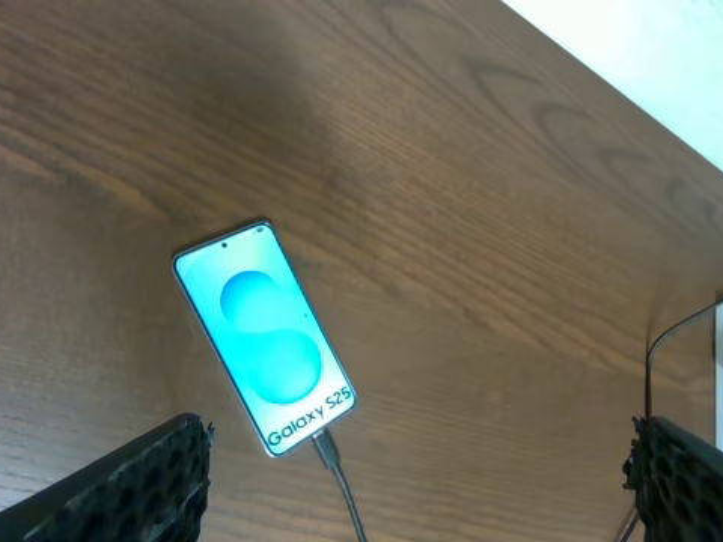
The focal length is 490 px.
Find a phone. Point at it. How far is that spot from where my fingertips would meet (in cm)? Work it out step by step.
Where the fingertips would meet: pixel (413, 444), depth ≈ 9.5 cm
Phone: pixel (235, 273), depth ≈ 32.1 cm
Forward = object depth - fingertip depth = 32.1 - 9.5 = 22.6 cm
Right of the fingertips ≈ -11.9 cm
Down from the fingertips ≈ -3.3 cm
Total distance = √(forward² + right² + down²) = √(22.6² + (-11.9)² + (-3.3)²) = 25.8 cm
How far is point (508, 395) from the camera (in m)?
0.440
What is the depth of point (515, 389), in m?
0.445
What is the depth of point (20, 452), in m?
0.257
